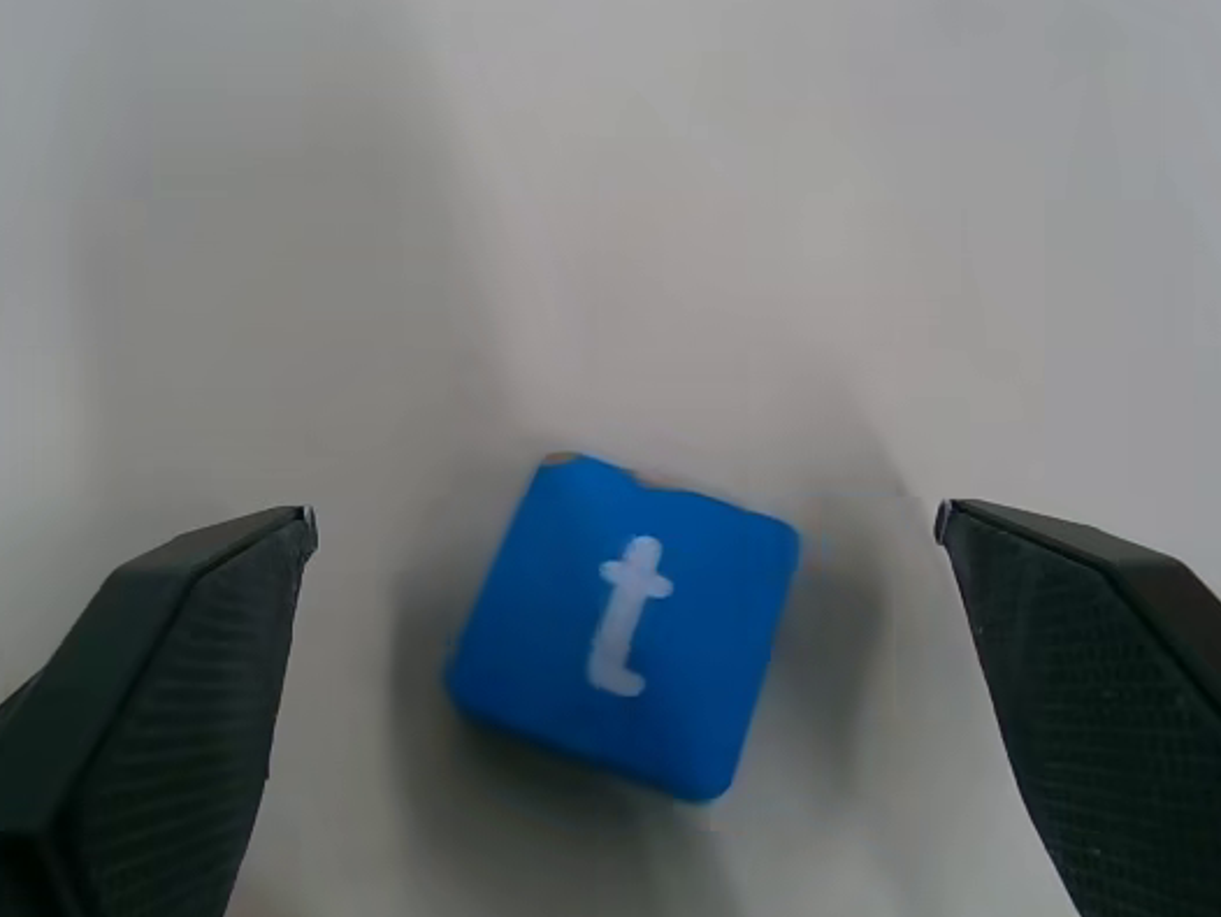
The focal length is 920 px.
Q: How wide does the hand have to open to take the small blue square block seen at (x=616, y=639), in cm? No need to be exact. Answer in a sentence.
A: The breadth of the small blue square block seen at (x=616, y=639) is about 3 centimetres.
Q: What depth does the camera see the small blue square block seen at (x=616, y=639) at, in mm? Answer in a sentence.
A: In camera coordinates, the small blue square block seen at (x=616, y=639) has a depth of 95 millimetres.
